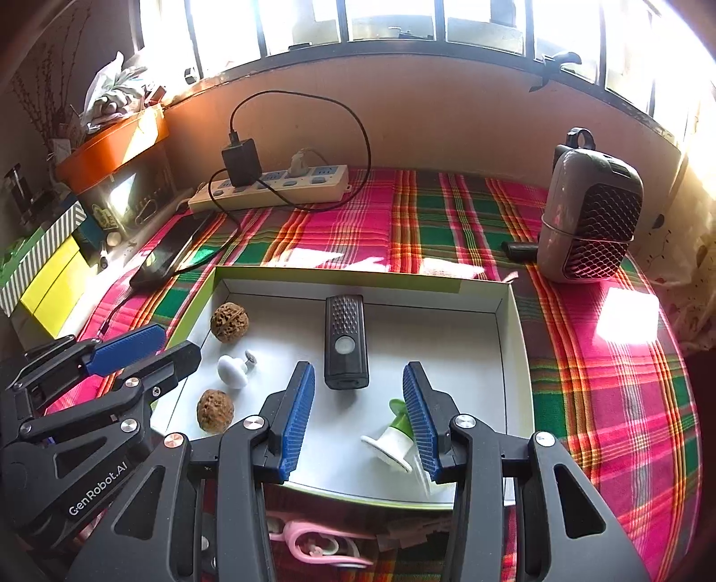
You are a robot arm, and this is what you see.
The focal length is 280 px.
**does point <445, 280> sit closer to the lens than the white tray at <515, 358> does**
no

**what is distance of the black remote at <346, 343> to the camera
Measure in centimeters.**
17.3 centimeters, roughly.

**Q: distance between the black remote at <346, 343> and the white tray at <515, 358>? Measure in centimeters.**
Just about 11.1 centimeters.

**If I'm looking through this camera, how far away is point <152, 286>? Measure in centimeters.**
The depth is 26.8 centimeters.

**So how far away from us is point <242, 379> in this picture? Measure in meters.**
It's about 0.168 meters away.

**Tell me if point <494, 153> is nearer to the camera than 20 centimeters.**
no

